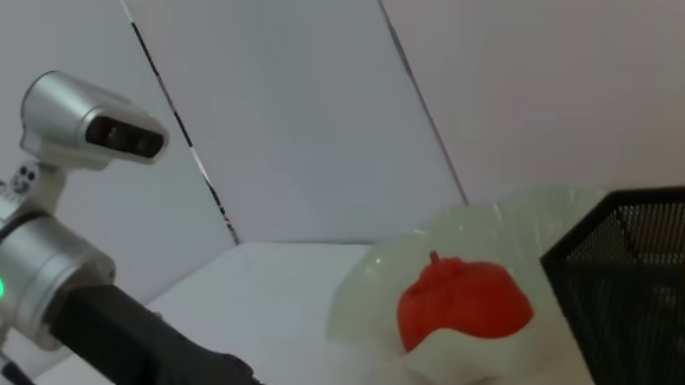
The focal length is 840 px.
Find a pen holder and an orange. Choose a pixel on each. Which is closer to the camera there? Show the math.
Pen holder: at (637, 305), depth ≈ 36.7 cm
Orange: at (461, 307), depth ≈ 52.5 cm
Depths: 36.7 < 52.5
Closer: pen holder
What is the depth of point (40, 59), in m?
0.952
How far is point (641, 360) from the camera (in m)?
0.380
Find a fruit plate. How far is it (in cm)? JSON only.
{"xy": [482, 235], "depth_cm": 65.2}
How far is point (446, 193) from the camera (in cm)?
72.9
